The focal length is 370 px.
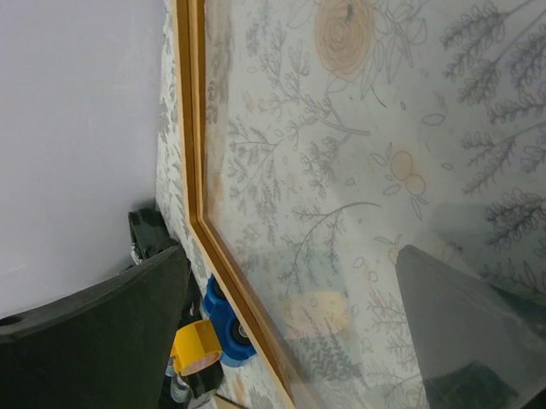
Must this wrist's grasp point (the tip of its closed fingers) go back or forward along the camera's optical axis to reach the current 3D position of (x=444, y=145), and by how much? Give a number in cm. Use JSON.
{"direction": "back", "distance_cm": 2.1}

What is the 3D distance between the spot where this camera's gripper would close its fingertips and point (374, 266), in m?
0.052

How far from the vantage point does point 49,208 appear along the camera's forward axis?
58.3cm

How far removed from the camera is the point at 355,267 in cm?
19.3

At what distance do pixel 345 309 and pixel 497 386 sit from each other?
0.461 feet

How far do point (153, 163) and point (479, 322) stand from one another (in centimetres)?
57.8

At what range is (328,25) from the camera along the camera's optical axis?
0.167 metres

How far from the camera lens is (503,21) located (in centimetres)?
10.1

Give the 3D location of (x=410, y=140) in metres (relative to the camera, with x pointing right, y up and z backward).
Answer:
(0.054, 0.025, -0.141)

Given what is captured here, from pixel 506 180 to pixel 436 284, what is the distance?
40 millimetres

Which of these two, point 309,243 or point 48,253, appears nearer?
point 309,243

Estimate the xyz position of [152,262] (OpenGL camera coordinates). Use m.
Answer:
(-0.039, -0.019, -0.123)

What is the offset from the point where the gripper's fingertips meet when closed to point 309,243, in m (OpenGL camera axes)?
(0.015, -0.004, -0.081)

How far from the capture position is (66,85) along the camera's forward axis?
413 millimetres

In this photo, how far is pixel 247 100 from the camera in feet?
0.846

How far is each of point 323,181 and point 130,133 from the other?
39.8 cm

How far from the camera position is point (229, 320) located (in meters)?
0.357

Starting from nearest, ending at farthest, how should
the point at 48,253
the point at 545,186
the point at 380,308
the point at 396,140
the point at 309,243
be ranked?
the point at 545,186
the point at 396,140
the point at 380,308
the point at 309,243
the point at 48,253

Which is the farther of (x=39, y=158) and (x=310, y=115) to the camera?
(x=39, y=158)

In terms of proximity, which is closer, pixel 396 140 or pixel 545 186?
pixel 545 186

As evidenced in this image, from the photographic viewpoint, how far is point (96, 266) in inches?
32.79

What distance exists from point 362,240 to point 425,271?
0.068m

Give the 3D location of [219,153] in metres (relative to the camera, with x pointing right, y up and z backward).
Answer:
(-0.047, 0.045, -0.332)

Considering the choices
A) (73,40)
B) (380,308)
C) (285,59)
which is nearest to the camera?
(380,308)

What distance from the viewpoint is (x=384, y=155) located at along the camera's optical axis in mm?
155

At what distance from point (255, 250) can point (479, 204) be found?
21.4cm

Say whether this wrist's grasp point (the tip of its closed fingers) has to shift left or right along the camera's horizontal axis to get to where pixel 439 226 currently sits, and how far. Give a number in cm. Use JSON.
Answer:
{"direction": "right", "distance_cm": 5.6}
